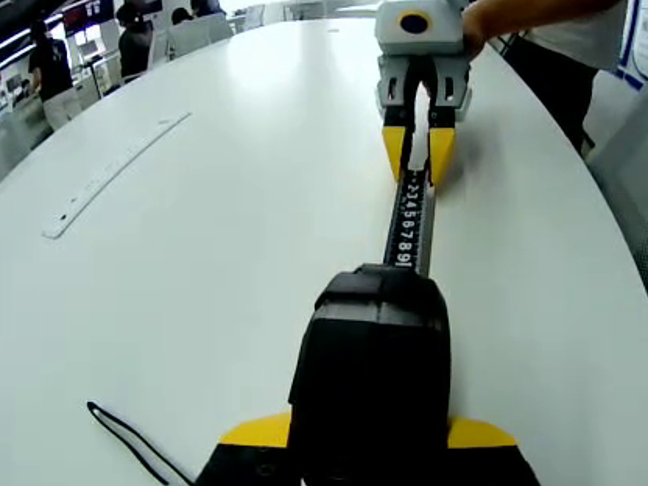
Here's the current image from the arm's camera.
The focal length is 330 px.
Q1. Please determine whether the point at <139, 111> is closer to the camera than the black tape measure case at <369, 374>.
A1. No.

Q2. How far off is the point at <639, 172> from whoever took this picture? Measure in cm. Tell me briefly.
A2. It's about 23.4cm away.

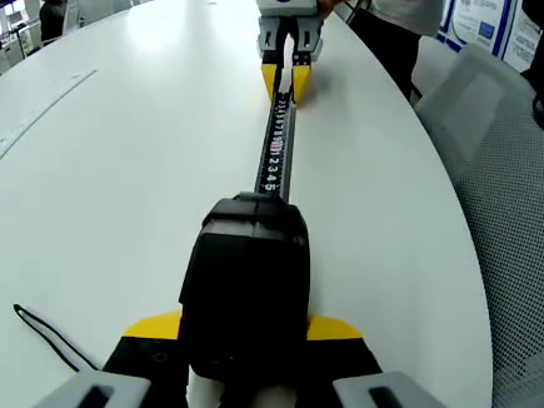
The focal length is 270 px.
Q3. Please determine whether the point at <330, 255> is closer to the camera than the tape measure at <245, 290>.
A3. No.

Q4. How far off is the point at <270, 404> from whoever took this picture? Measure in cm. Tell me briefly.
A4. It's about 11.6cm away.

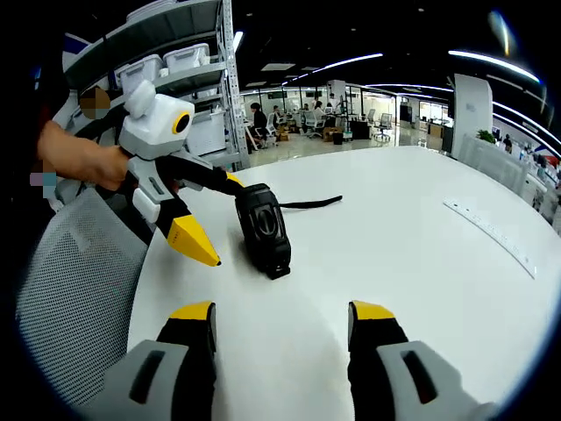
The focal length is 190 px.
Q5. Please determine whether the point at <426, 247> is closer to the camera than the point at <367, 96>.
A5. Yes.

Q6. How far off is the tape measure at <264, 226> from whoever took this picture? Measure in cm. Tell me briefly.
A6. It's about 18.7cm away.

